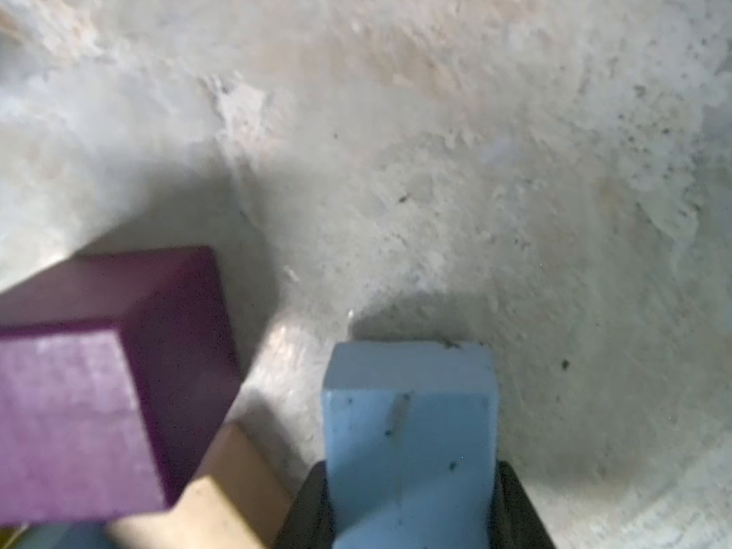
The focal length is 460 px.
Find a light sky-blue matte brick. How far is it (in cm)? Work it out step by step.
Pixel: (409, 395)
Edges: (329, 491), (492, 491)
Size in pixels = 492 − 329 = 163 px
Physical size ≈ 2.7 cm
Depth = focal length × physical size / size in pixels = 460 × 2.7 / 163 = 7.6 cm
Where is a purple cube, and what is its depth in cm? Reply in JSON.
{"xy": [83, 378], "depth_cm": 6.0}
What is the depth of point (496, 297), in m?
0.090
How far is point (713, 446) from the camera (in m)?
0.099
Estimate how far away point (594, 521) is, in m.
0.104
